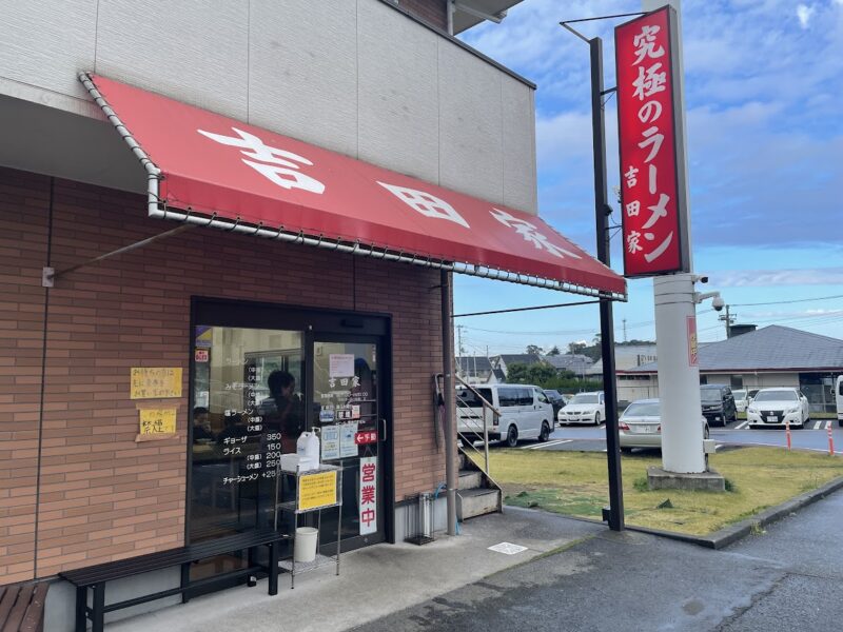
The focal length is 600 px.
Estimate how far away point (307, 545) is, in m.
5.504
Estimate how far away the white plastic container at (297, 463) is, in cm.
543.4
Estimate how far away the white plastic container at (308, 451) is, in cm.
555.1
